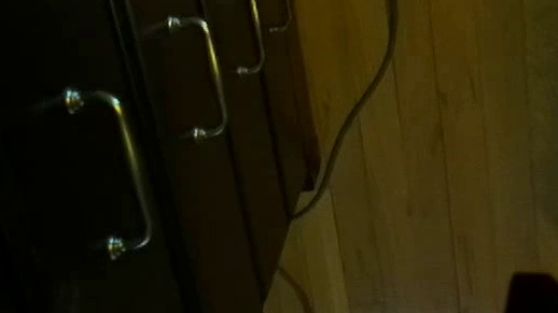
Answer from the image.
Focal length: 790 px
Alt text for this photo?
Dark drawers with shiny metal handles beside a wooden floor with a cable running across it.
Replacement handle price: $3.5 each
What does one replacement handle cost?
$3.5
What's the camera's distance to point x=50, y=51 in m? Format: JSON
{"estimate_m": 0.44}
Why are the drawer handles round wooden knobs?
They aren't; the handles are curved metal bars.
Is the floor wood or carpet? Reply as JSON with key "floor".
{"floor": "wood"}
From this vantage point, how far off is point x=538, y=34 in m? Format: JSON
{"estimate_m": 1.28}
